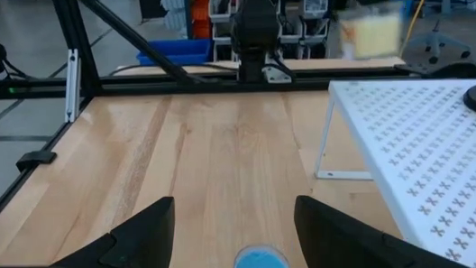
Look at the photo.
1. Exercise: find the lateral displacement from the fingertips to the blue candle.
4.1 cm right.
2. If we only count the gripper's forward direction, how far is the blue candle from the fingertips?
12.2 cm.
